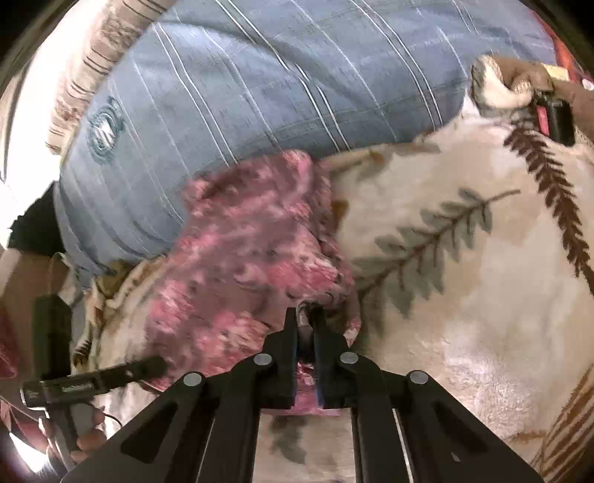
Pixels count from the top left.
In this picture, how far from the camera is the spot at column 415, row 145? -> Its depth is about 9.3 in.
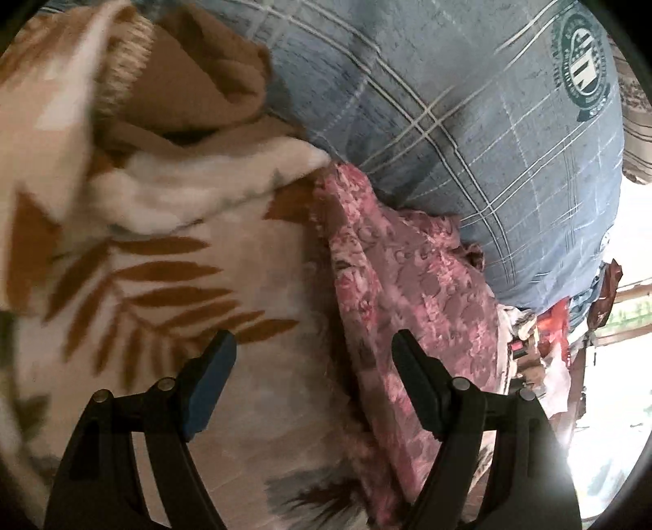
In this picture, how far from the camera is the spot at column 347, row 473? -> Its depth is about 5.5 in.
